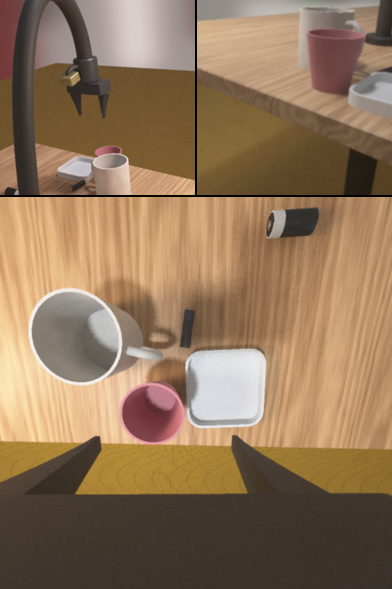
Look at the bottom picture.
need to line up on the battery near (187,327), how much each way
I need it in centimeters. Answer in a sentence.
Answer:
Jog 1.7 cm right and 7.9 cm up.
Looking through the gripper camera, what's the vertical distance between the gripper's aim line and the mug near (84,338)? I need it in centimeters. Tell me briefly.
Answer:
6.7 cm up in the wrist view.
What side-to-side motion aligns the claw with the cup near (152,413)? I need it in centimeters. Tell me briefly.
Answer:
Roughly 3.6 cm left for the cup near (152,413).
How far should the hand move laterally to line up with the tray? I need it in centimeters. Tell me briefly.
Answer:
From here, 7.5 cm right.
